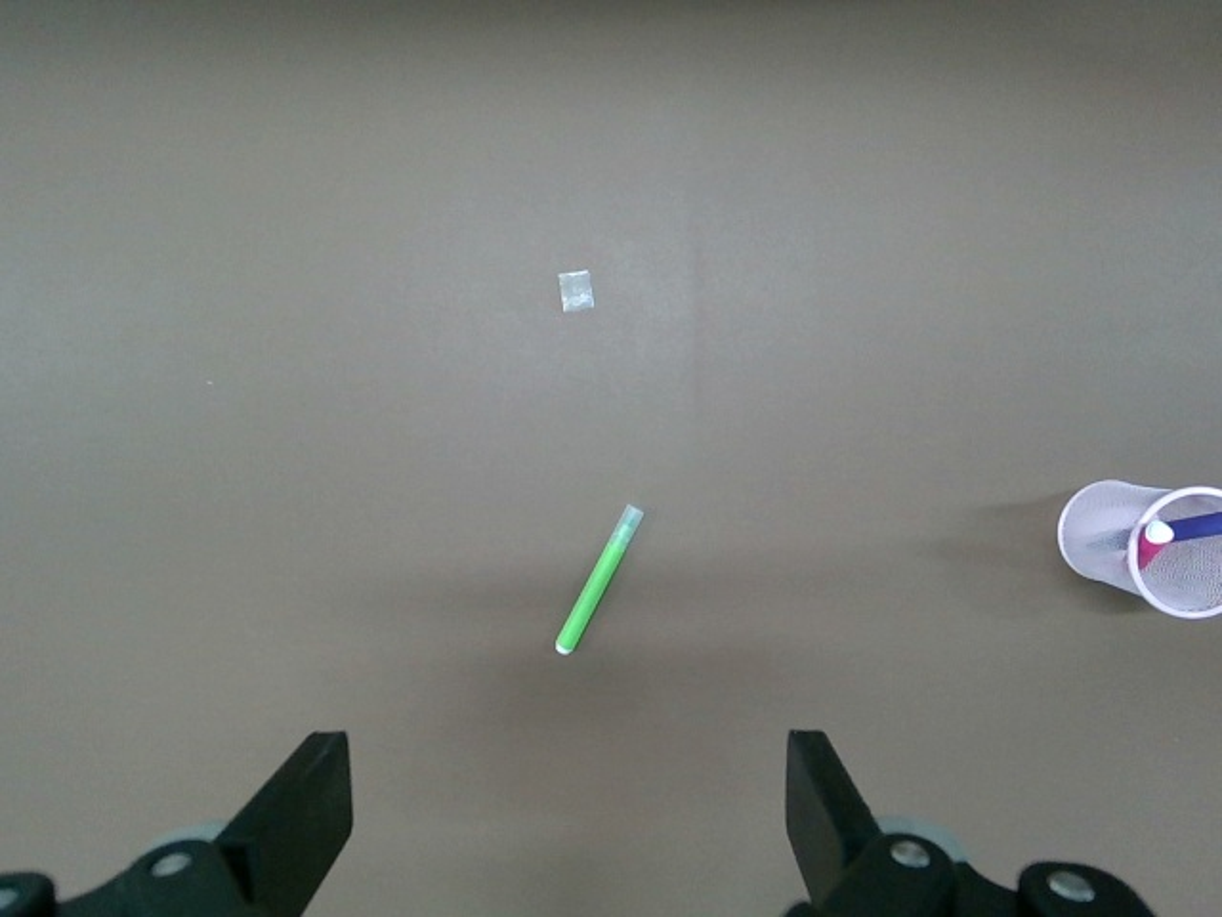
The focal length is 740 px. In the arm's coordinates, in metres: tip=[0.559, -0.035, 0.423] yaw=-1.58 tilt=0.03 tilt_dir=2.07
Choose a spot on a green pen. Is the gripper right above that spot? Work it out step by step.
Green pen: at (583, 610)
Going straight down, the gripper lands at: (618, 491)
Gap right in the picture ≈ -0.029 m
Gap up in the picture ≈ -0.093 m
Picture right, in the arm's axes = (cos(yaw), sin(yaw)) = (cos(-1.58), sin(-1.58)) = (-0.009, -1.000)
Picture up, in the arm's axes = (-sin(yaw), cos(yaw)) = (1.000, -0.009)
Move = gap right × picture right + gap up × picture up = -0.029 × (-0.009, -1.000) + (-0.093) × (1.000, -0.009) = (-0.093, 0.030) m
Goal = tip + move = (0.559, -0.035) + (-0.093, 0.030) = (0.466, -0.005) m
Length of the move = √((-0.093)² + 0.030²) = 0.098 m
Lined up (within 0.02 m)? 0.098 ≥ 0.02, so no
